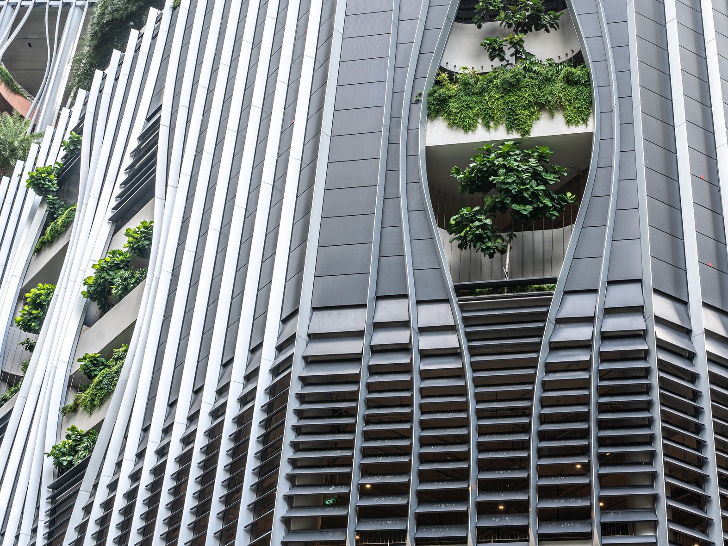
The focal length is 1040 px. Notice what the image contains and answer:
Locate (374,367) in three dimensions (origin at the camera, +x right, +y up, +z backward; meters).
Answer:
(0.23, -2.04, -22.46)

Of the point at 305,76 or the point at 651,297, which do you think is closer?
the point at 651,297

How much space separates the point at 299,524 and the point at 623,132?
1154 cm

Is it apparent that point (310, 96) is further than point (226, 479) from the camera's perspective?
Yes

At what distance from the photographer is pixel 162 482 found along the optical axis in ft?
78.6

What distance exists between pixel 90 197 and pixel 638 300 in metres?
20.2

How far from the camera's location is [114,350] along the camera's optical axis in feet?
106

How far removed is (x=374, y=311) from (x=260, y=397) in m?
3.16

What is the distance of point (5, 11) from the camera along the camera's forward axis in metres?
61.6

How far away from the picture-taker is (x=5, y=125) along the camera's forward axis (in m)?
49.0

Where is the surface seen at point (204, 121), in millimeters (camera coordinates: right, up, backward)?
(-4709, 4460, -30830)

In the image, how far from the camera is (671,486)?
19937mm

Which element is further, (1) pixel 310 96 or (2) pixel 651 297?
(1) pixel 310 96

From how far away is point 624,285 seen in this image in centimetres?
2203

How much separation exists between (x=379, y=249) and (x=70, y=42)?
40648 mm

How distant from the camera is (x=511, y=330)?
73.6 feet

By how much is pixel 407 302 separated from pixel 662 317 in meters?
5.47

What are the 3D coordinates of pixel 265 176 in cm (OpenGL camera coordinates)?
(-251, 244, -2653)

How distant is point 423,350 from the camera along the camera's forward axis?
22.5 m

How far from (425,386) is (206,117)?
12.9 metres

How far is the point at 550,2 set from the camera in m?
28.8
